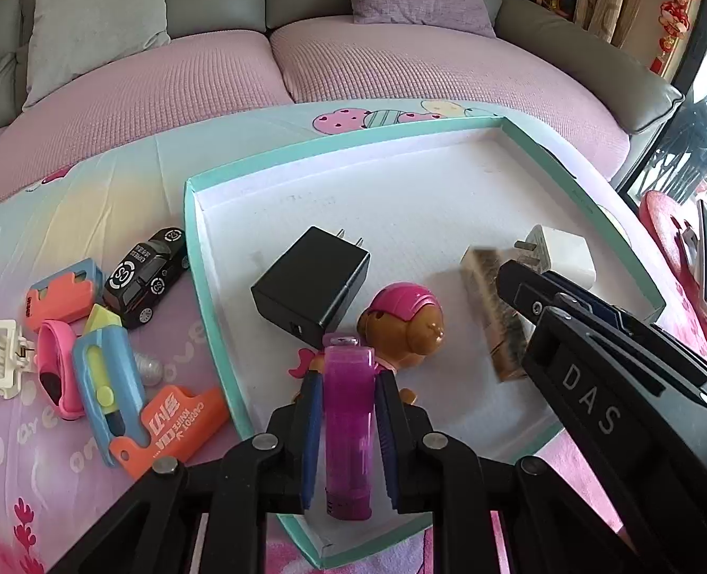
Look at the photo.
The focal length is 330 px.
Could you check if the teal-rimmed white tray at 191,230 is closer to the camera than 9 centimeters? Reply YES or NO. NO
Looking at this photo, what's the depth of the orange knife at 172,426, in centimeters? 12.2 centimeters
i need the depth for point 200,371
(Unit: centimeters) 15.7 centimeters
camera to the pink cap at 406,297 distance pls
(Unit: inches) 5.6 inches
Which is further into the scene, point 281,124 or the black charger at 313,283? point 281,124
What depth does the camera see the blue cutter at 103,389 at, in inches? 4.7 inches
